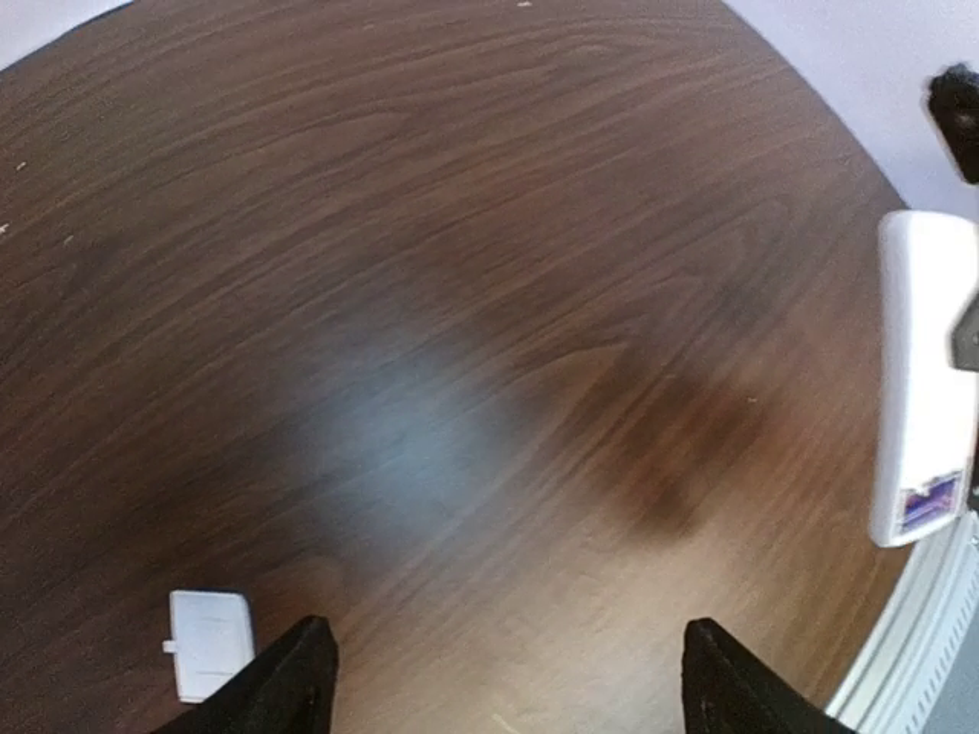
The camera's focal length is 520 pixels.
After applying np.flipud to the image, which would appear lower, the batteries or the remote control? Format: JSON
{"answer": "the remote control"}
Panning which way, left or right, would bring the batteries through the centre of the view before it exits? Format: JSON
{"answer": "right"}
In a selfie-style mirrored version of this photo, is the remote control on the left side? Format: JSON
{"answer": "yes"}
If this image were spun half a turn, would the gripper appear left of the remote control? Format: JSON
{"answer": "no"}
